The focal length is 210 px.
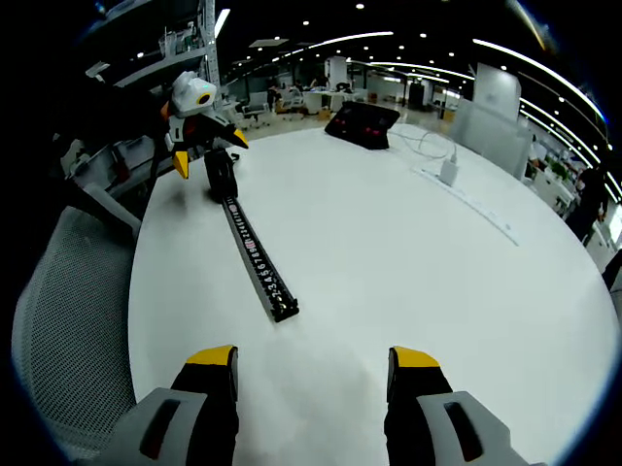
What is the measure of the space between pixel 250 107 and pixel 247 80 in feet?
3.036

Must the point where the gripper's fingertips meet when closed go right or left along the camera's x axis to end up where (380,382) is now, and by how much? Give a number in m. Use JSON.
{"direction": "right", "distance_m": 0.051}

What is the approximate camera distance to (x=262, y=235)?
0.845 feet

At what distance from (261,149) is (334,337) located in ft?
1.649

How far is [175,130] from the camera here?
10.00 inches

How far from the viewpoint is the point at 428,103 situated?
3.758 m

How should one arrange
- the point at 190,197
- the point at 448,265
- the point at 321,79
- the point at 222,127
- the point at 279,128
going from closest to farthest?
1. the point at 448,265
2. the point at 222,127
3. the point at 190,197
4. the point at 279,128
5. the point at 321,79

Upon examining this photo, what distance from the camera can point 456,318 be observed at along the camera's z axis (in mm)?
166

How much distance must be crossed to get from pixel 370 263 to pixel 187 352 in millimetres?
214

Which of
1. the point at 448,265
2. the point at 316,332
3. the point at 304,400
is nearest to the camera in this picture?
the point at 304,400

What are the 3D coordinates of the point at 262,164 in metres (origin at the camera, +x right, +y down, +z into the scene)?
(-0.109, -0.183, 0.417)

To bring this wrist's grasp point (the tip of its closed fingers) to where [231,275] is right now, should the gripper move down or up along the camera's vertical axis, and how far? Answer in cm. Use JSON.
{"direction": "up", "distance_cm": 3.1}

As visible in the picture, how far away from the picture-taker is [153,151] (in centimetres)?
87.0

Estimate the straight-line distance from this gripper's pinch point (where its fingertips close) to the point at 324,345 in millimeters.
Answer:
42

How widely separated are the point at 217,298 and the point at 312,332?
0.105 metres

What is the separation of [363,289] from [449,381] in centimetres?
12.8

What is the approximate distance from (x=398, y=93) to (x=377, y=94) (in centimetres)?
59.2

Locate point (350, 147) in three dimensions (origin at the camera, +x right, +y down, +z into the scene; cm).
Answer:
(9.7, -26.0, 47.9)

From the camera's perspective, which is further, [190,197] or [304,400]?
[190,197]

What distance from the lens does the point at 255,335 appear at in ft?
0.554

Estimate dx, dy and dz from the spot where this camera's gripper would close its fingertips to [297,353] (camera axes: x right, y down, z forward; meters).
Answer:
(-0.016, 0.027, 0.032)

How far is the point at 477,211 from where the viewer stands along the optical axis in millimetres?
296

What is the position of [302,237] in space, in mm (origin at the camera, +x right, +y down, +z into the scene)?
(-12, -13, 253)

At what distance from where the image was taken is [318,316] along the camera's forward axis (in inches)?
7.13

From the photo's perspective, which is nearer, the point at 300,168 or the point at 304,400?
the point at 304,400

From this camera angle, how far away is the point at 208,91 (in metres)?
0.254
